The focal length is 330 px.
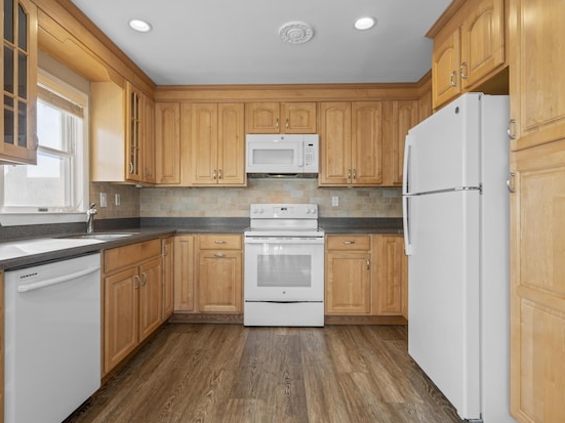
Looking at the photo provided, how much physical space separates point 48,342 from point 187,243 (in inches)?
70.9

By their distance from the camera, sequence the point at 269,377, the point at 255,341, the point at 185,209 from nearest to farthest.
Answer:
1. the point at 269,377
2. the point at 255,341
3. the point at 185,209

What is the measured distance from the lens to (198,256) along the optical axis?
3.25 meters

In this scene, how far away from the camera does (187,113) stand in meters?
3.49

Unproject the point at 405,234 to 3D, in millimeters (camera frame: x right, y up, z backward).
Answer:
(865, -159, -2336)

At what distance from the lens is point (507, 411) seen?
159cm

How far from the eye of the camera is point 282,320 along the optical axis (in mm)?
3132

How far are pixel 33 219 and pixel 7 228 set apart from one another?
211 millimetres

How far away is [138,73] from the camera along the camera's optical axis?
10.0 feet

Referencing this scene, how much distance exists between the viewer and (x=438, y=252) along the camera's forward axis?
6.22ft

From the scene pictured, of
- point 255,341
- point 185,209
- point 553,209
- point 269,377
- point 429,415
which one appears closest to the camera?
point 553,209

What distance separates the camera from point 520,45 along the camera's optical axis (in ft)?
4.81

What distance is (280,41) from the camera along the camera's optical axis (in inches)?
99.0

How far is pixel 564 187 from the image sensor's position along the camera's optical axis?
123 cm

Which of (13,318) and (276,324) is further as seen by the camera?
(276,324)

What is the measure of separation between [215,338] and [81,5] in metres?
2.61

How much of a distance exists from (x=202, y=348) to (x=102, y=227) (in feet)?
4.65

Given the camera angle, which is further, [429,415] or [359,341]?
[359,341]

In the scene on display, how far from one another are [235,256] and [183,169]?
110 centimetres

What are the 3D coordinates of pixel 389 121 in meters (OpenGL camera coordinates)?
(1.11, 0.94, -3.45)

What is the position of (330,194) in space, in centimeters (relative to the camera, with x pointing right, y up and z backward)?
(54, 20, -375)

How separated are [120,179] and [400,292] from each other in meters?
2.78

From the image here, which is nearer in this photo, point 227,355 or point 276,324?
point 227,355
